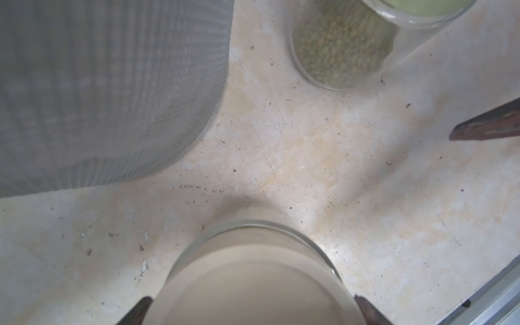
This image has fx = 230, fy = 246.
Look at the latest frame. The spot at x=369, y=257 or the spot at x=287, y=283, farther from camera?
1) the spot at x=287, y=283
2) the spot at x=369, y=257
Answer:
2
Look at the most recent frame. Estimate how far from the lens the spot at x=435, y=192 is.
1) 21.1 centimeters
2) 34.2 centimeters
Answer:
1
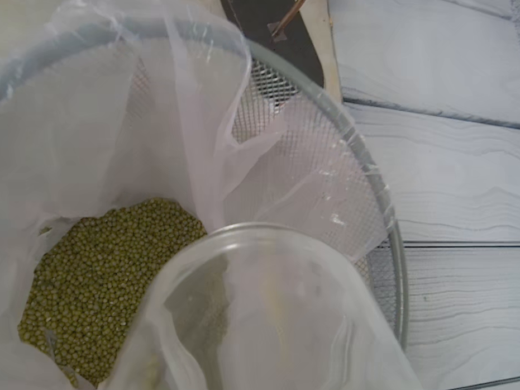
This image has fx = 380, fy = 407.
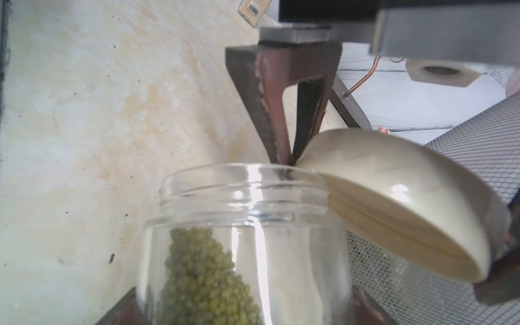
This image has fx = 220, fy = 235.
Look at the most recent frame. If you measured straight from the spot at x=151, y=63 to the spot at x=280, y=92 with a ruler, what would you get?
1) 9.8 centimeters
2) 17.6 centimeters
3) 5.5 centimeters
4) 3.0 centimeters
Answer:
2
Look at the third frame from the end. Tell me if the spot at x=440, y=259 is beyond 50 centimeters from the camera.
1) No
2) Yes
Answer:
1
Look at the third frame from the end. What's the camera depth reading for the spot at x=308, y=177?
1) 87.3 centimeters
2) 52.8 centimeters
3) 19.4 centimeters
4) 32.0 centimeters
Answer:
3
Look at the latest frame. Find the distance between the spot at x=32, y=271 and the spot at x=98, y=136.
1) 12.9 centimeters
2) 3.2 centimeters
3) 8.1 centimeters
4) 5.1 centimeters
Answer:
3
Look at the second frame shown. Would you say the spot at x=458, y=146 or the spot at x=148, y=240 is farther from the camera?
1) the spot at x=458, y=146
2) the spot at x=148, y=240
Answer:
1
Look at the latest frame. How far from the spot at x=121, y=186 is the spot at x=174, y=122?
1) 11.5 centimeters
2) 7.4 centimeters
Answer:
2
